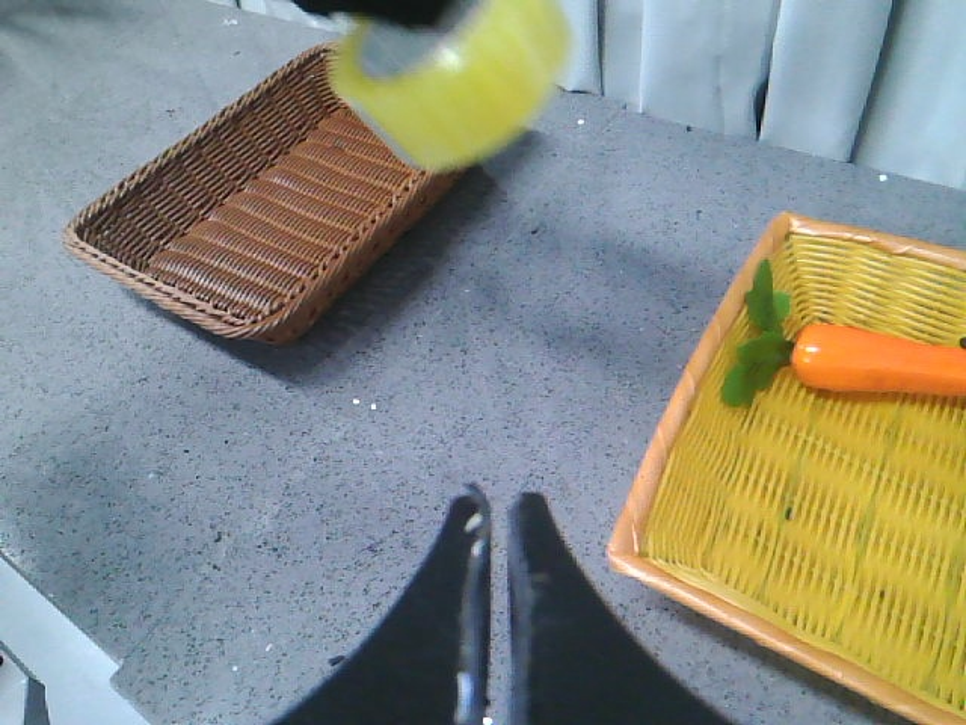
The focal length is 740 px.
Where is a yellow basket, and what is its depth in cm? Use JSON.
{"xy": [800, 517], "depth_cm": 42.4}
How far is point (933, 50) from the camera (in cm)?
54.0
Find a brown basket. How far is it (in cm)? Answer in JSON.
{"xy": [252, 222], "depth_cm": 66.2}
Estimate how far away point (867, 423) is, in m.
0.46
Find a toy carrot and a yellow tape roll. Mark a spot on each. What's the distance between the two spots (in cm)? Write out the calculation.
Toy carrot: at (839, 358), depth ≈ 44.7 cm
Yellow tape roll: at (450, 109), depth ≈ 31.0 cm
Difference in the image plane ≈ 25.1 cm
Depth difference = 44.7 - 31.0 = 13.7 cm
Straight-line distance = sqrt(difference in the image plane^2 + depth difference^2) = sqrt(25.1^2 + 13.7^2) = 28.6 cm
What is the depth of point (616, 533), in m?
0.37
